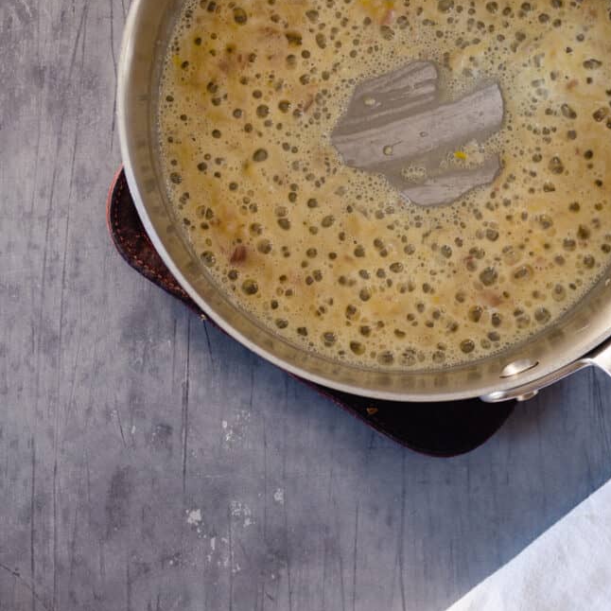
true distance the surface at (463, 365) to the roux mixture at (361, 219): 6 cm
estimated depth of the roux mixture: 57 cm
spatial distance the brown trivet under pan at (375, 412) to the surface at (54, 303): 12 cm
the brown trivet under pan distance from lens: 58 cm
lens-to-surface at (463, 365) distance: 57 cm
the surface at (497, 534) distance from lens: 59 cm
